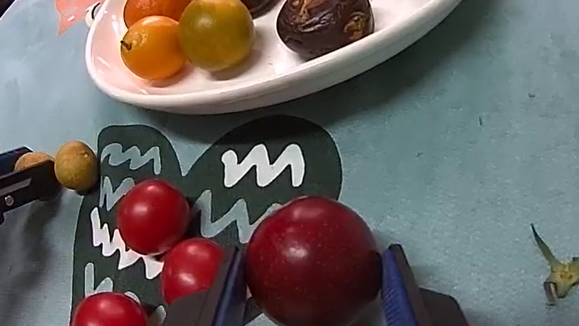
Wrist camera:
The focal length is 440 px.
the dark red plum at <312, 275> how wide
3.7 centimetres
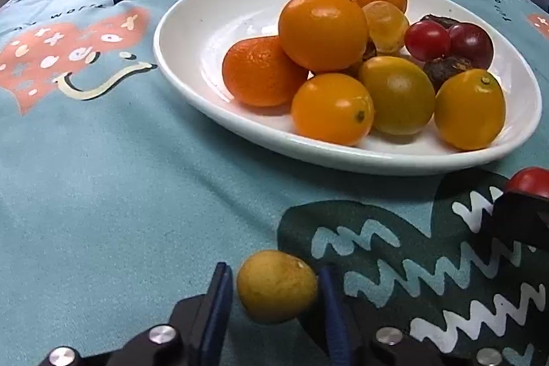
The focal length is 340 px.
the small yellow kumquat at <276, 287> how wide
2.7 centimetres
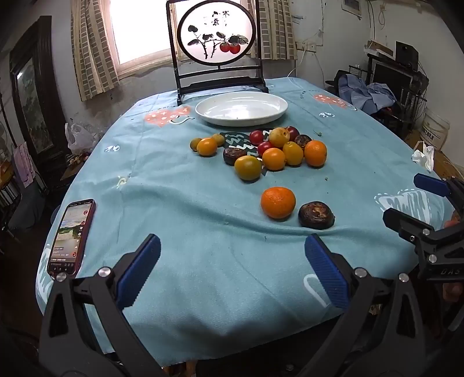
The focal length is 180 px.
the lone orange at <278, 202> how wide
4.4 centimetres
